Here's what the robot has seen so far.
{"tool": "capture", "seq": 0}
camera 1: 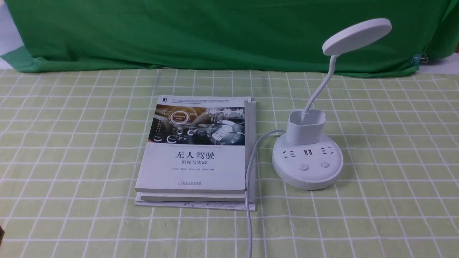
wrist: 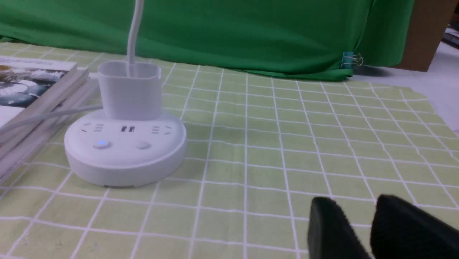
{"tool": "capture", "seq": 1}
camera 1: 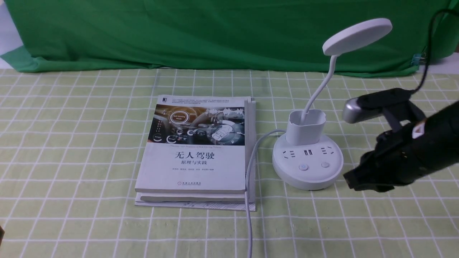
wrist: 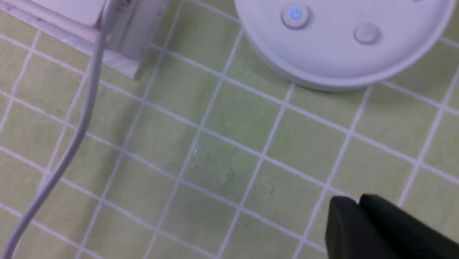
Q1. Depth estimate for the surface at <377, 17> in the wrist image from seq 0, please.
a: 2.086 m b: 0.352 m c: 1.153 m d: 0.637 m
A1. d

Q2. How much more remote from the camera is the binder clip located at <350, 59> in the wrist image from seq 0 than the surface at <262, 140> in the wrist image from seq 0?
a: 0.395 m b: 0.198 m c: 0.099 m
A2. b

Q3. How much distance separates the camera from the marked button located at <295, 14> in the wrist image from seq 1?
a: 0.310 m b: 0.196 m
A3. b

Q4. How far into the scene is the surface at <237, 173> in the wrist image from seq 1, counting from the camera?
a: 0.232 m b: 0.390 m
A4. a

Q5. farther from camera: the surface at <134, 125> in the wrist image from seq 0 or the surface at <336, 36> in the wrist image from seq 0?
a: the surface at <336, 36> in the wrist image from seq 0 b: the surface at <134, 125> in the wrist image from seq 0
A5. a

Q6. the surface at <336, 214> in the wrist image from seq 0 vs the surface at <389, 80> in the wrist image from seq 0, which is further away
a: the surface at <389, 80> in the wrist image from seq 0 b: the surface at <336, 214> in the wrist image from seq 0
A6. a

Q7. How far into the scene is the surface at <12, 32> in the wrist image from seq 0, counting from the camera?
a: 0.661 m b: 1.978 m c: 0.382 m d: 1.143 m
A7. a

